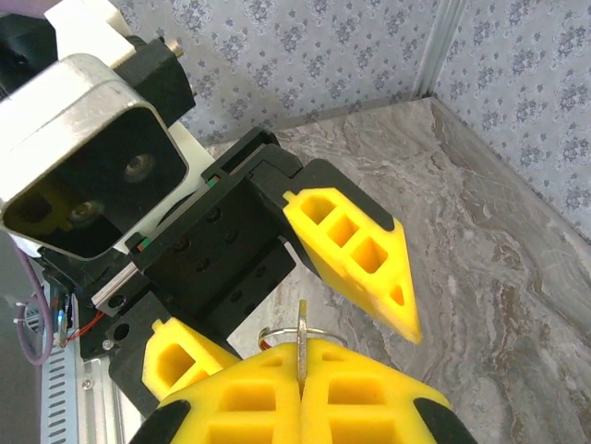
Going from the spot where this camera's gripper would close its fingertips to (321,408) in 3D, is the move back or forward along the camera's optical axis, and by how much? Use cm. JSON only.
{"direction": "back", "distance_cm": 3.2}

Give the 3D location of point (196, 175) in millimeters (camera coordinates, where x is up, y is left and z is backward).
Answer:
(20, 43, -153)

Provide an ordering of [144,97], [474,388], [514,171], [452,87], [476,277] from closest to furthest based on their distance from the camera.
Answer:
[144,97], [474,388], [476,277], [514,171], [452,87]

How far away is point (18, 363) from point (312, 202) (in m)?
0.534

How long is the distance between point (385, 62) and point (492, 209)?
0.404 meters

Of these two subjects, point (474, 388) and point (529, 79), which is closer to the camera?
point (474, 388)

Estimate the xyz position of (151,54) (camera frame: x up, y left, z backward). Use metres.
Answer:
(0.042, 0.036, -0.089)

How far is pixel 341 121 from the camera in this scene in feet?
2.601

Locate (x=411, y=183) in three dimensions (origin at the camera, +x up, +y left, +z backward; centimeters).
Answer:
(7.4, -21.8, -68.5)

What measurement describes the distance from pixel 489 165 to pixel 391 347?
45.2 centimetres

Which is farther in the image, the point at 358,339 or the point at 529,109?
the point at 529,109

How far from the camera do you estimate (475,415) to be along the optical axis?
17.54 inches

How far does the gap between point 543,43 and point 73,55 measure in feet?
2.498

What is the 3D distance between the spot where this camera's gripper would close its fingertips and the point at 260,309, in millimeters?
441

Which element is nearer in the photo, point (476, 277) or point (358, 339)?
point (358, 339)

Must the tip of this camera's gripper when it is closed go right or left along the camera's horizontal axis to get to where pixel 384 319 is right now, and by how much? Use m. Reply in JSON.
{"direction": "right", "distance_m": 0.030}

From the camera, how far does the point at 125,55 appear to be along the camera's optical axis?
0.089 meters

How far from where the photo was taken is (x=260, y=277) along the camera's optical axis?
0.170m

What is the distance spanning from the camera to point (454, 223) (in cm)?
63.1

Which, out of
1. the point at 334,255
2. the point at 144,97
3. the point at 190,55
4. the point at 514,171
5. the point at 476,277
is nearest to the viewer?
the point at 144,97

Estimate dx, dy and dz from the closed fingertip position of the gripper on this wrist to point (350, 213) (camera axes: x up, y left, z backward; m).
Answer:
(0.039, -0.018, -0.032)

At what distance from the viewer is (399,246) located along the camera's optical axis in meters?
0.121

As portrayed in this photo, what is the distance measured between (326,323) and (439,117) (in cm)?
56.3

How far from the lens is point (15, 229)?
0.265 feet

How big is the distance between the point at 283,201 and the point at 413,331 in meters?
0.061

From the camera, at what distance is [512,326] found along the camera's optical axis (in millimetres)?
519

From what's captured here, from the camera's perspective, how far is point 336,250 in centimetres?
12.1
